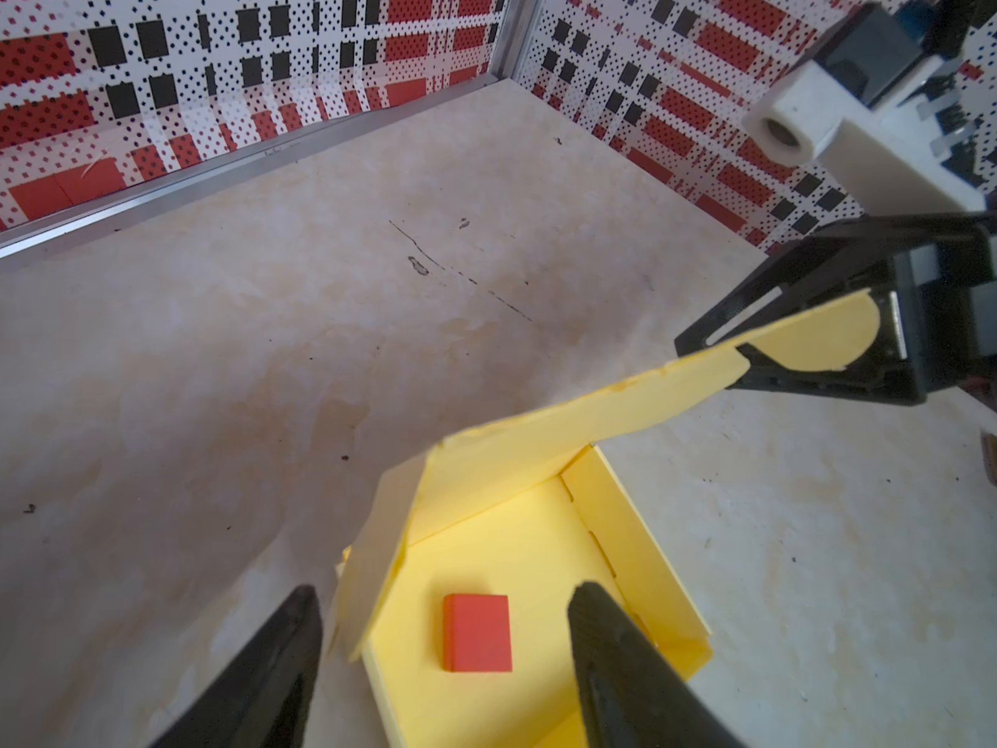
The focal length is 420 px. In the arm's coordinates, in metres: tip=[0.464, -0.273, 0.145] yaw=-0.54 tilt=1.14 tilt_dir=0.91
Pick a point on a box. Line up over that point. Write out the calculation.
Box: pixel (506, 512)
Where the gripper would land: (379, 662)
Gap right in the image ~ 0.069 m
Gap up in the image ~ 0.072 m
Image right, in the arm's axes = (cos(yaw), sin(yaw)) = (cos(-0.54), sin(-0.54)) = (0.858, -0.514)
Image up, in the arm's axes = (-sin(yaw), cos(yaw)) = (0.514, 0.858)
Move = gap right * image right + gap up * image up = 0.069 * (0.858, -0.514) + 0.072 * (0.514, 0.858) = (0.096, 0.026) m
Target = tip + move = (0.464, -0.273) + (0.096, 0.026) = (0.560, -0.247) m
Distance to move = sqrt(0.096**2 + 0.026**2) = 0.099 m
Already lined up (within 0.02 m)? 0.099 >= 0.02, so no
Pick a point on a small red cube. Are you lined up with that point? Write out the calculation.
Small red cube: pixel (477, 645)
Where the gripper would land: (379, 662)
Gap right in the image ~ 0.044 m
Gap up in the image ~ 0.006 m
Image right, in the arm's axes = (cos(yaw), sin(yaw)) = (cos(-0.54), sin(-0.54)) = (0.858, -0.514)
Image up, in the arm's axes = (-sin(yaw), cos(yaw)) = (0.514, 0.858)
Move = gap right * image right + gap up * image up = 0.044 * (0.858, -0.514) + 0.006 * (0.514, 0.858) = (0.041, -0.017) m
Target = tip + move = (0.464, -0.273) + (0.041, -0.017) = (0.505, -0.290) m
Distance to move = sqrt(0.041**2 + (-0.017)**2) = 0.044 m
Lined up (within 0.02 m)? 0.044 >= 0.02, so no
